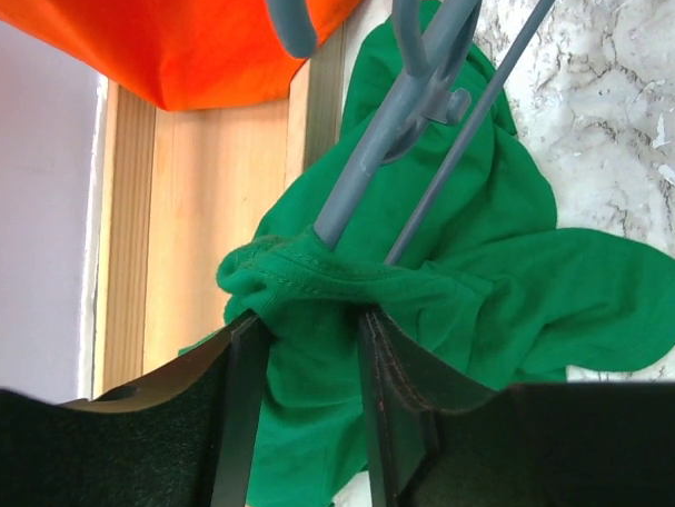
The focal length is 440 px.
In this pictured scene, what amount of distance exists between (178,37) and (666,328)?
17.21 inches

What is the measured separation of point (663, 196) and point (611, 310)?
77 mm

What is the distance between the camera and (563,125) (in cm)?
28.8

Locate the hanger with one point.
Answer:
(381, 136)

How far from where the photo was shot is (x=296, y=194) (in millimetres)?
315

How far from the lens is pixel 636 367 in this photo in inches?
10.09

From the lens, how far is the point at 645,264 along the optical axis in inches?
10.32

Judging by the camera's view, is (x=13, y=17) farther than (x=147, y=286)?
No

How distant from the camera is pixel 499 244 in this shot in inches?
11.37

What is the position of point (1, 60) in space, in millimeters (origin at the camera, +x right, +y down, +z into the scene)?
(-349, -200, 448)

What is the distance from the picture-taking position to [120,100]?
16.86 inches

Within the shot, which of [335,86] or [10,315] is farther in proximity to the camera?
[10,315]

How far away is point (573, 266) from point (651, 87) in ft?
0.390

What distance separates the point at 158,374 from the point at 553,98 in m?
0.302

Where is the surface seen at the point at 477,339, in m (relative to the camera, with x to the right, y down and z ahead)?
(0.089, 0.055, 0.276)

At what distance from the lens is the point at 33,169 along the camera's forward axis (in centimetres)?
48.2

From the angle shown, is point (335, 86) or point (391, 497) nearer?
point (391, 497)

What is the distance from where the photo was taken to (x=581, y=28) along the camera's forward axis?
284 mm
